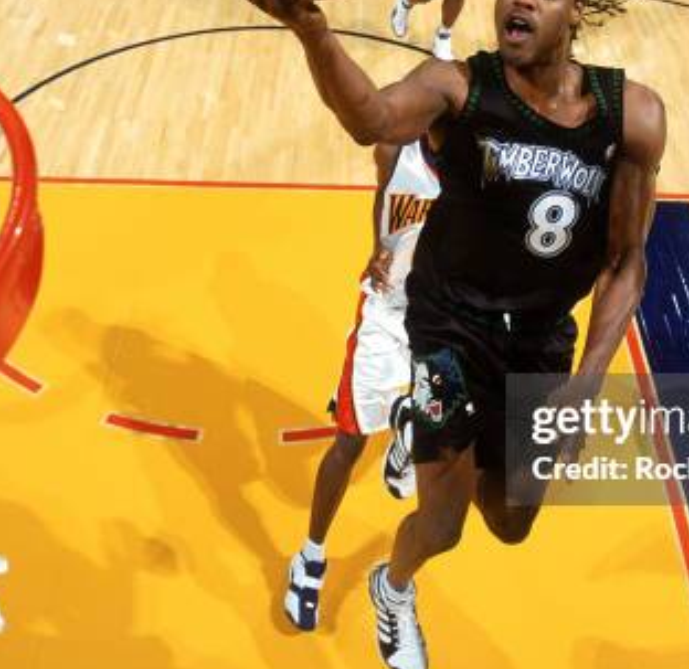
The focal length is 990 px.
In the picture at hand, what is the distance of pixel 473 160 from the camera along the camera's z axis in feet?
8.08

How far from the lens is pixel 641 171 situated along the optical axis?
2532mm

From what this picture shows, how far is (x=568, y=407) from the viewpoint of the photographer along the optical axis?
262cm

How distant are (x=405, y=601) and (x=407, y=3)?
4.00 meters

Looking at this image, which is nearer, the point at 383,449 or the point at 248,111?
the point at 383,449

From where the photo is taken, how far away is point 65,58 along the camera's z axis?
575 cm

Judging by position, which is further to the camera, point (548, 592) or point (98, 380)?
point (98, 380)

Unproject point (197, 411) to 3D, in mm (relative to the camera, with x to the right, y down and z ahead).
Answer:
(-551, 282, 3822)

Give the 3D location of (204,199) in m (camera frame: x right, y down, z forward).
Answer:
(-0.67, -0.65, 4.75)

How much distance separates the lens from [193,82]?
220 inches

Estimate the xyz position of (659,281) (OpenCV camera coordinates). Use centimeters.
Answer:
(143, -24, 447)

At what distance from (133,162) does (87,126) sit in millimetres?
442

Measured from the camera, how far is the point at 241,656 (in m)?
3.16

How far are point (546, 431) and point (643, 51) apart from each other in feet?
13.5

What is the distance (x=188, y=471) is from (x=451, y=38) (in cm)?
353

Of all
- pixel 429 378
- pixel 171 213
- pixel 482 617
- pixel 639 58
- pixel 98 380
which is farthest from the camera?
pixel 639 58

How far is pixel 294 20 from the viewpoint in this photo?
1.86 metres

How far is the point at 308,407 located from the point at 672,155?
8.66 ft

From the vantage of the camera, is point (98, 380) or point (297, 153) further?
point (297, 153)

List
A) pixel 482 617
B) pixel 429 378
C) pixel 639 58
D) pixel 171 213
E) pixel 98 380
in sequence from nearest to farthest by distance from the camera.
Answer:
pixel 429 378, pixel 482 617, pixel 98 380, pixel 171 213, pixel 639 58

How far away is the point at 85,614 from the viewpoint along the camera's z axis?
127 inches

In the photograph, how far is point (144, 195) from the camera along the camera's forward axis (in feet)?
15.6

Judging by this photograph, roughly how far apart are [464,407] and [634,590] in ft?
3.71
